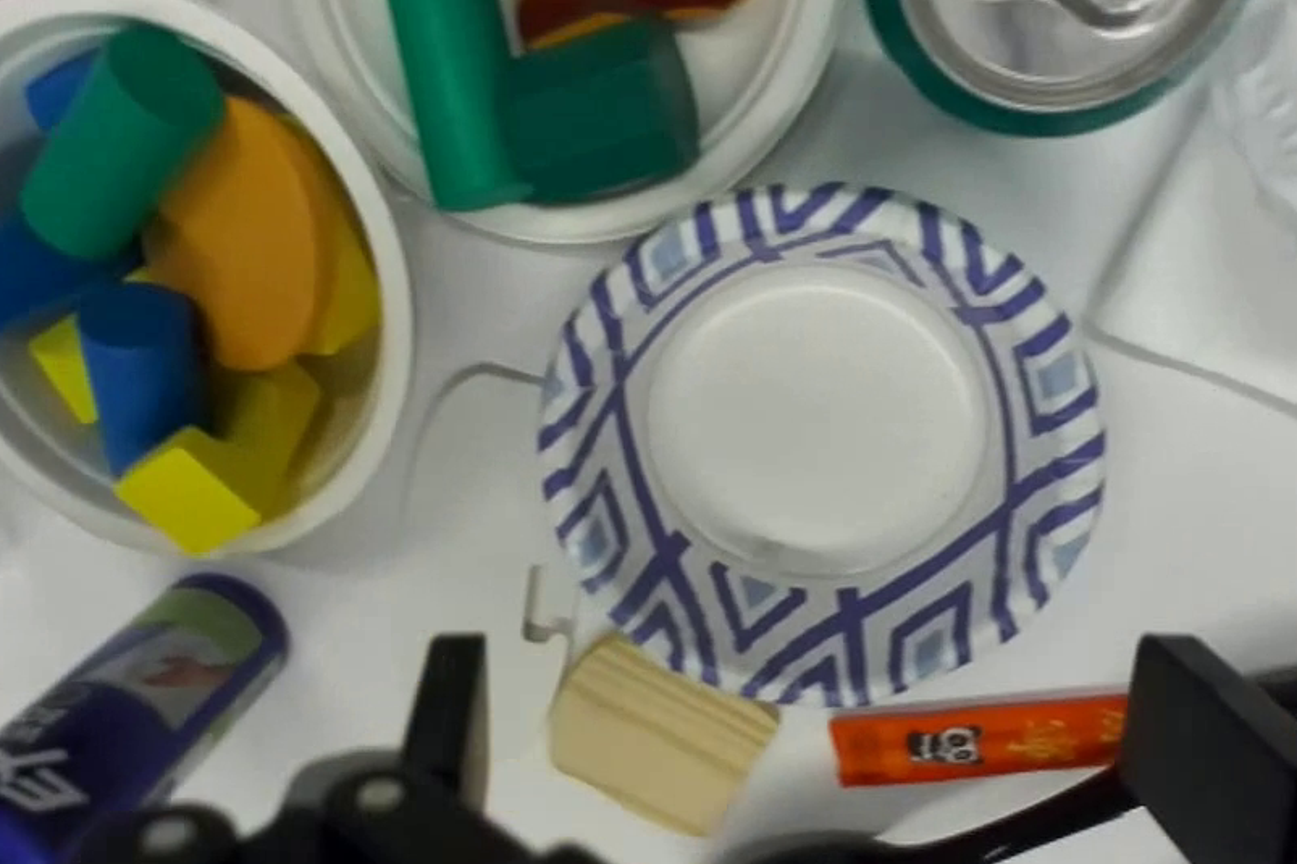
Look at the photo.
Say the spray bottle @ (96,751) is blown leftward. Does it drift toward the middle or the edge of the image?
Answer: The edge
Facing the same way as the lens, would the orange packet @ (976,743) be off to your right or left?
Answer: Right
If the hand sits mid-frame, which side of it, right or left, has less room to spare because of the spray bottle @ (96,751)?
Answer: Left
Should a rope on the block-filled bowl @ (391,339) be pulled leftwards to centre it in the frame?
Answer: No
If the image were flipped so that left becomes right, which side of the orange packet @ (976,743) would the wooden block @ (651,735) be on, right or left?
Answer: Right
